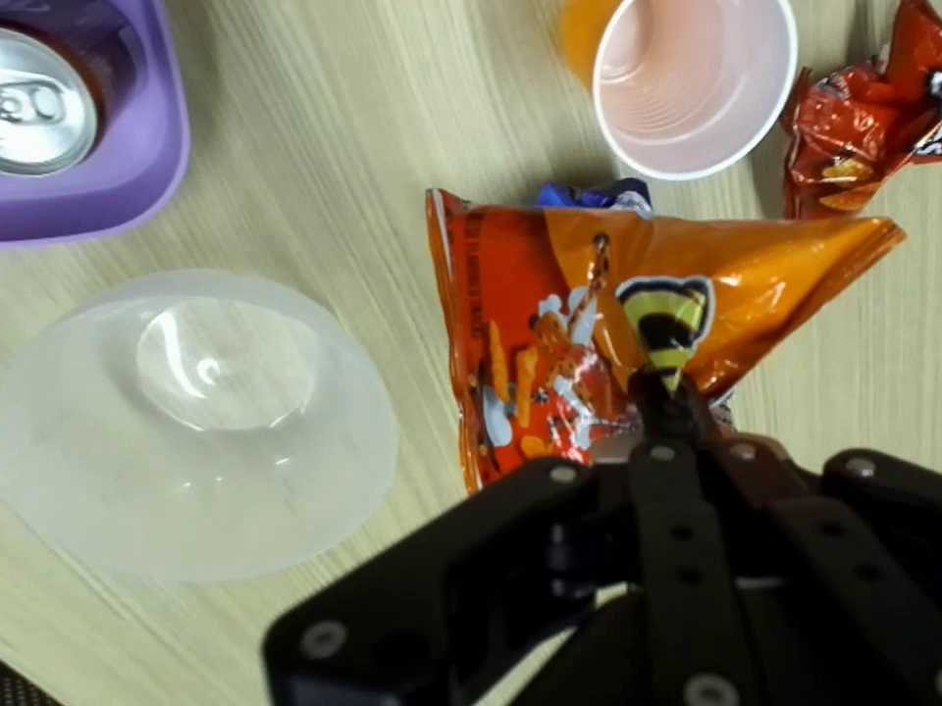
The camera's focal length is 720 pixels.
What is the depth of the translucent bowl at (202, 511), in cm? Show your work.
True size: about 19.0 cm
Edges: (131, 281), (243, 579)
Size in the image = sqrt((243 - 131)^2 + (579 - 281)^2) = 318 px
Distance = focal length * true size / size in the image = 720 * 19.0 / 318 = 43.0 cm
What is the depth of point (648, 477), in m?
0.121
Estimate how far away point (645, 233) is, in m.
0.171
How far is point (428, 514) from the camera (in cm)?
56.6
